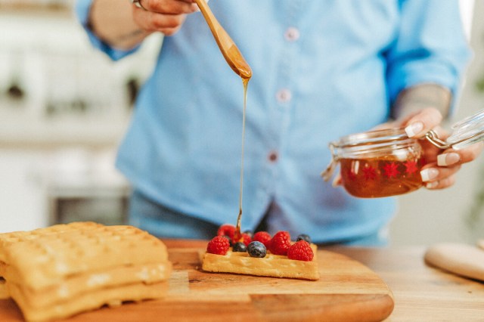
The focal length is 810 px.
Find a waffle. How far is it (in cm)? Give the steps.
Position in the image: (261, 265)
Edge pixels: (202, 261), (317, 268)
Apparent span = sqrt((317 - 202)**2 + (268 - 261)**2) = 115 px
True span ~ 11.9 cm
Distance from the camera = focal length * true span / apparent span = 810 * 11.9 / 115 = 83.8 cm
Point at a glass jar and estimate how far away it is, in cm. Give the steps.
Position in the image: (377, 163)
Edge pixels: (331, 162), (422, 164)
Apparent span = sqrt((422 - 331)**2 + (164 - 162)**2) = 91 px
True span ~ 9.5 cm
Distance from the camera = focal length * true span / apparent span = 810 * 9.5 / 91 = 84.6 cm
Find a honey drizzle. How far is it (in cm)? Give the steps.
Position in the image: (240, 216)
Edge pixels: (238, 239), (247, 77)
Apparent span = sqrt((247 - 238)**2 + (239 - 77)**2) = 162 px
True span ~ 17.8 cm
Distance from the camera = focal length * true span / apparent span = 810 * 17.8 / 162 = 89.0 cm
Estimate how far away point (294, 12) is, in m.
0.97
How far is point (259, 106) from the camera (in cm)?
97.6
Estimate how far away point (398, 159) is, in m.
0.84
